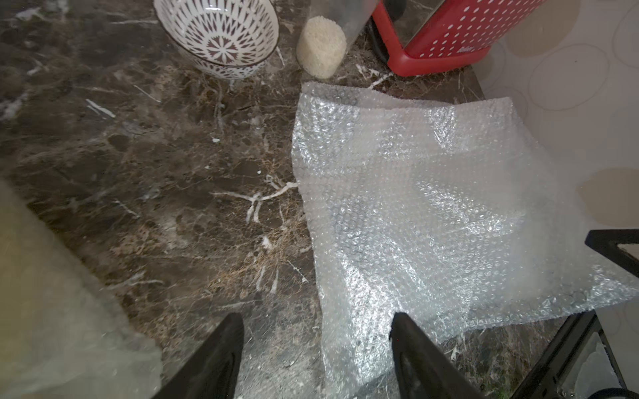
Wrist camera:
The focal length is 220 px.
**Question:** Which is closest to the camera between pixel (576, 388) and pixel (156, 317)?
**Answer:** pixel (156, 317)

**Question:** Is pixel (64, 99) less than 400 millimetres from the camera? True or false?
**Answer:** true

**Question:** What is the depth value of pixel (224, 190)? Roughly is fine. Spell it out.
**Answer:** two hundred forty-three millimetres

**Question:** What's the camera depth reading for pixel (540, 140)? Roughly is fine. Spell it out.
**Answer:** four hundred sixty-seven millimetres

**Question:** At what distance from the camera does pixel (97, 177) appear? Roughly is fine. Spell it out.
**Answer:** two hundred four millimetres

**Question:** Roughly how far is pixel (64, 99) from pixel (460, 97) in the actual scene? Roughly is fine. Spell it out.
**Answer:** five hundred seventy-four millimetres

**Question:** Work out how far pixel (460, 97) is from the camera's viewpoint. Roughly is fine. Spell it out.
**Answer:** four hundred thirty-seven millimetres

